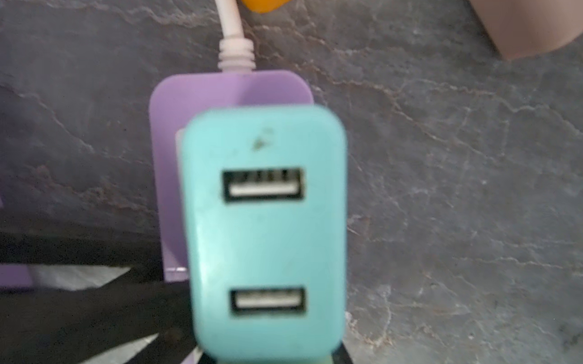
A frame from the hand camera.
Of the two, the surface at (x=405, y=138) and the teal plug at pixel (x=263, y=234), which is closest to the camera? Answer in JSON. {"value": "teal plug at pixel (x=263, y=234)"}
